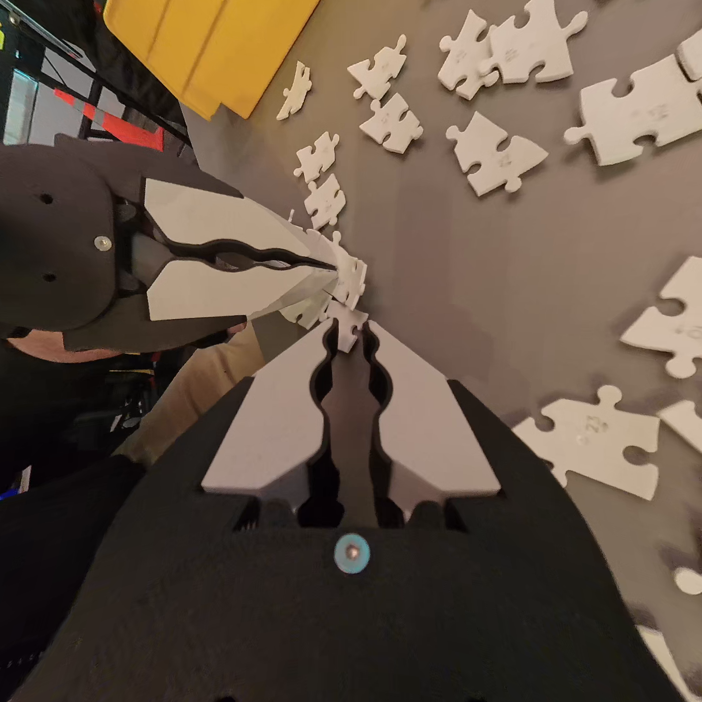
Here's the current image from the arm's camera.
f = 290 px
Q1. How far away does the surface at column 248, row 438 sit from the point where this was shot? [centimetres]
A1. Close to 7.4 cm.

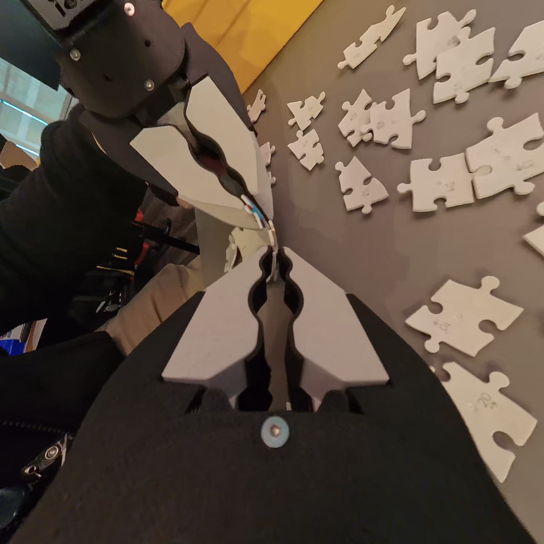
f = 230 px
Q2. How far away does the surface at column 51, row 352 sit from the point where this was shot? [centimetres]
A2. Close to 27.4 cm.

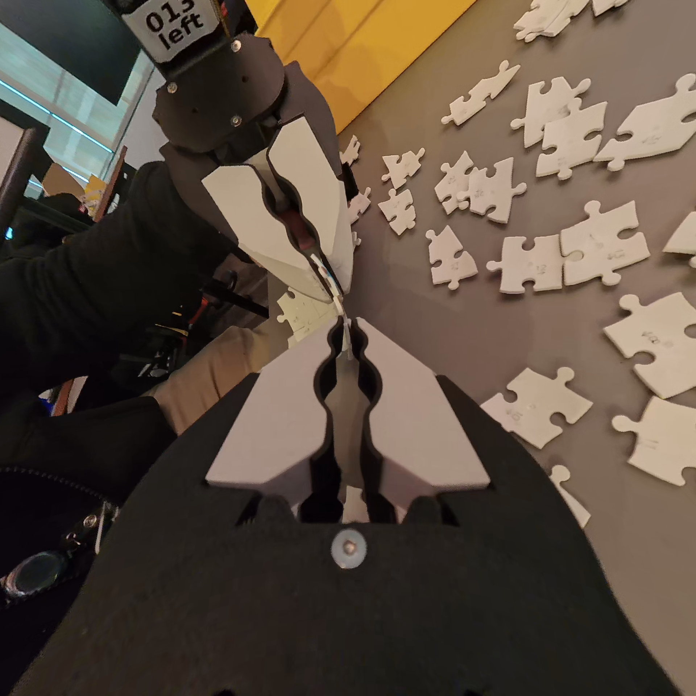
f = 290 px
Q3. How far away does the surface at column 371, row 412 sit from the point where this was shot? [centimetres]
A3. Close to 8.1 cm.

